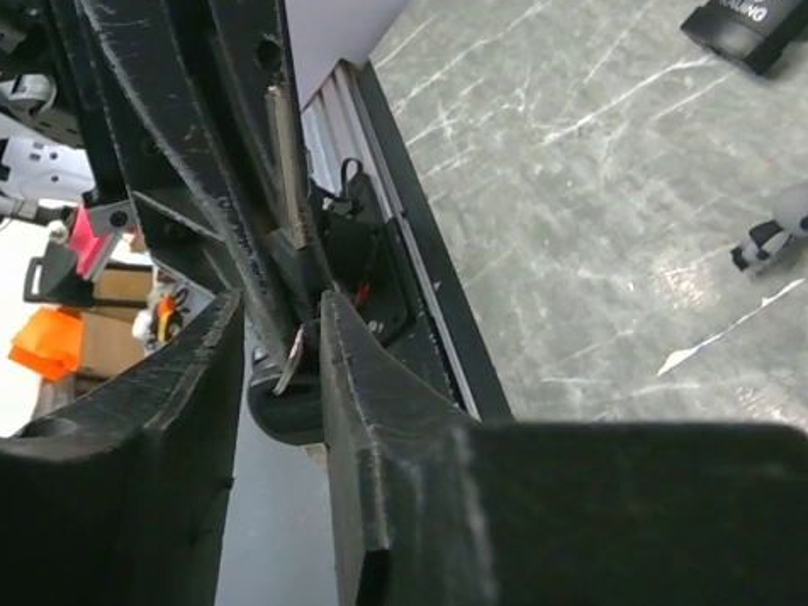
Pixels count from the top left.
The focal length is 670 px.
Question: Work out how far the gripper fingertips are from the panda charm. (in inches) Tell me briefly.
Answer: Looks like 11.8 in.

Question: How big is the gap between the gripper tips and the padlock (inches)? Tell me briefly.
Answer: My estimate: 14.3 in.

